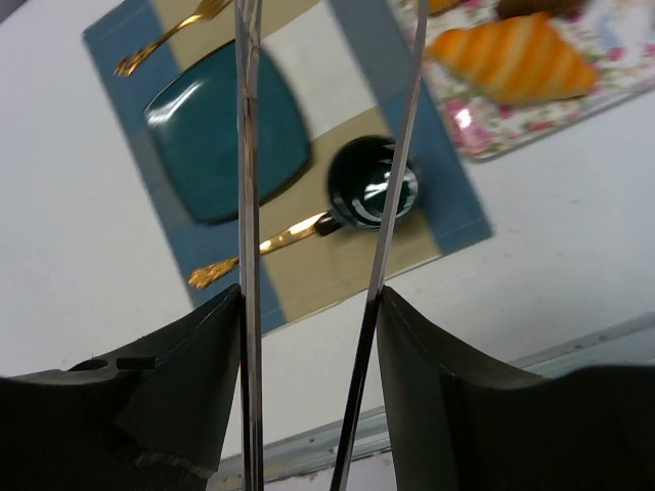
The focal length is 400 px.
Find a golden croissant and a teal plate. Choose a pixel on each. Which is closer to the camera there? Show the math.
Golden croissant: pixel (517, 58), depth ≈ 35.8 cm
Teal plate: pixel (191, 115), depth ≈ 48.7 cm
Compare the depths: 35.8 < 48.7
Answer: golden croissant
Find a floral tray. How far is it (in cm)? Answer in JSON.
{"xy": [612, 31], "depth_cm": 37.6}
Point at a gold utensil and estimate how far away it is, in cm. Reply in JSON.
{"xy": [126, 67], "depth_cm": 52.6}
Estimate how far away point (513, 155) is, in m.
0.41
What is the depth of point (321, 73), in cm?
45.4
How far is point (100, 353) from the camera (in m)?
0.57
